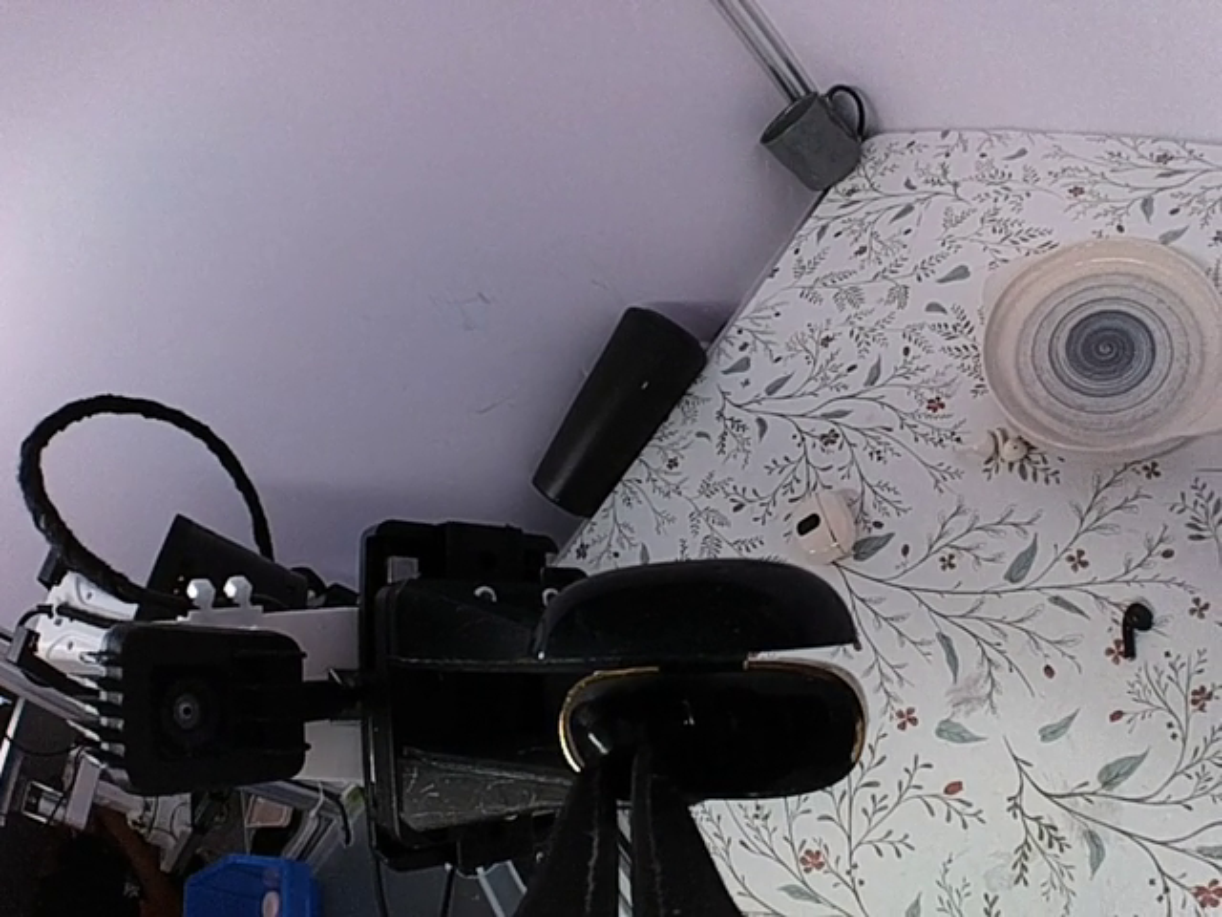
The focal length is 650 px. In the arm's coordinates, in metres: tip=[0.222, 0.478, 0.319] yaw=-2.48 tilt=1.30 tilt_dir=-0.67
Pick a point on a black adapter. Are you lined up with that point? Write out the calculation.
Black adapter: at (1137, 623)
Where the gripper would land if it went straight down: (996, 852)
Gap right in the image ≈ 0.113 m
Gap up in the image ≈ 0.088 m
Image right, in the arm's axes = (cos(yaw), sin(yaw)) = (cos(-2.48), sin(-2.48)) = (-0.789, -0.614)
Image up, in the arm's axes = (-sin(yaw), cos(yaw)) = (0.614, -0.789)
Move = gap right · image right + gap up · image up = 0.113 · (-0.789, -0.614) + 0.088 · (0.614, -0.789) = (-0.035, -0.139) m
Goal = tip + move = (0.222, 0.478) + (-0.035, -0.139) = (0.187, 0.339) m
Distance to move = √((-0.035)² + (-0.139)²) = 0.143 m
Lined up (within 0.02 m)? 0.143 ≥ 0.02, so no
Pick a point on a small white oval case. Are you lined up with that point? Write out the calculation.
Small white oval case: at (825, 522)
Where the gripper would land if it went straight down: (996, 852)
Gap right in the image ≈ -0.046 m
Gap up in the image ≈ 0.239 m
Image right, in the arm's axes = (cos(yaw), sin(yaw)) = (cos(-2.48), sin(-2.48)) = (-0.789, -0.614)
Image up, in the arm's axes = (-sin(yaw), cos(yaw)) = (0.614, -0.789)
Move = gap right · image right + gap up · image up = -0.046 · (-0.789, -0.614) + 0.239 · (0.614, -0.789) = (0.183, -0.160) m
Goal = tip + move = (0.222, 0.478) + (0.183, -0.160) = (0.405, 0.318) m
Distance to move = √(0.183² + (-0.160)²) = 0.243 m
Lined up (within 0.02 m)? 0.243 ≥ 0.02, so no
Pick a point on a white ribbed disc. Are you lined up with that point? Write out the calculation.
White ribbed disc: at (1108, 354)
Where the gripper would land if it went straight down: (996, 852)
Gap right in the image ≈ 0.187 m
Gap up in the image ≈ 0.259 m
Image right, in the arm's axes = (cos(yaw), sin(yaw)) = (cos(-2.48), sin(-2.48)) = (-0.789, -0.614)
Image up, in the arm's axes = (-sin(yaw), cos(yaw)) = (0.614, -0.789)
Move = gap right · image right + gap up · image up = 0.187 · (-0.789, -0.614) + 0.259 · (0.614, -0.789) = (0.011, -0.319) m
Goal = tip + move = (0.222, 0.478) + (0.011, -0.319) = (0.233, 0.159) m
Distance to move = √(0.011² + (-0.319)²) = 0.319 m
Lined up (within 0.02 m)? 0.319 ≥ 0.02, so no
